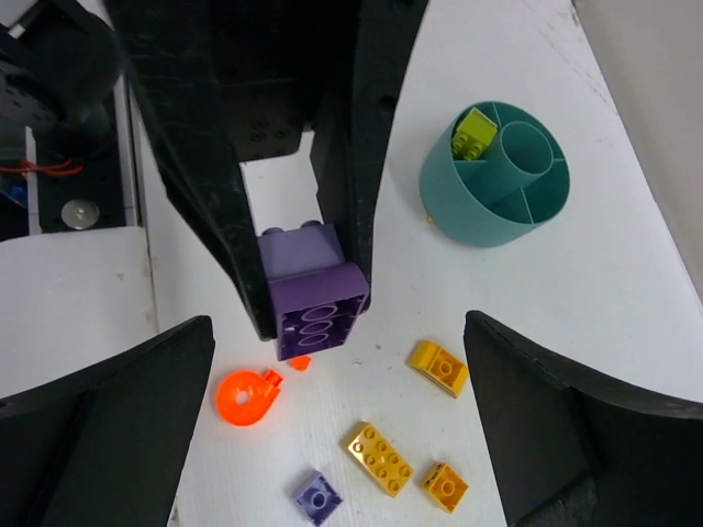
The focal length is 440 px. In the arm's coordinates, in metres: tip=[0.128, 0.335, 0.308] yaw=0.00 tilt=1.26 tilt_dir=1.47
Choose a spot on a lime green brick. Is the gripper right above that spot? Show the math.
Lime green brick: at (475, 130)
Going straight down, the gripper lands at: (317, 340)
Offset right in the image ~ 0.173 m
Offset up in the image ~ 0.231 m
Image right, in the arm's axes = (cos(yaw), sin(yaw)) = (cos(0.00), sin(0.00)) = (1.000, 0.000)
Image up, in the arm's axes = (-sin(yaw), cos(yaw)) = (0.000, 1.000)
Move = offset right * image right + offset up * image up = 0.173 * (1.000, 0.000) + 0.231 * (0.000, 1.000) = (0.173, 0.231) m
Target = tip + move = (0.128, 0.335) + (0.173, 0.231) = (0.301, 0.566) m
Length of the move = sqrt(0.173**2 + 0.231**2) = 0.289 m
Lined up (within 0.02 m)? 0.289 >= 0.02, so no
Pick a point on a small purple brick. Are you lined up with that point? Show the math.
Small purple brick: at (317, 496)
Going straight down, the gripper lands at: (317, 340)
Offset right in the image ~ 0.061 m
Offset up in the image ~ -0.088 m
Image right, in the arm's axes = (cos(yaw), sin(yaw)) = (cos(0.00), sin(0.00)) = (1.000, 0.000)
Image up, in the arm's axes = (-sin(yaw), cos(yaw)) = (0.000, 1.000)
Move = offset right * image right + offset up * image up = 0.061 * (1.000, 0.000) + (-0.088) * (0.000, 1.000) = (0.061, -0.088) m
Target = tip + move = (0.128, 0.335) + (0.061, -0.088) = (0.189, 0.247) m
Length of the move = sqrt(0.061**2 + (-0.088)**2) = 0.107 m
Lined up (within 0.02 m)? 0.107 >= 0.02, so no
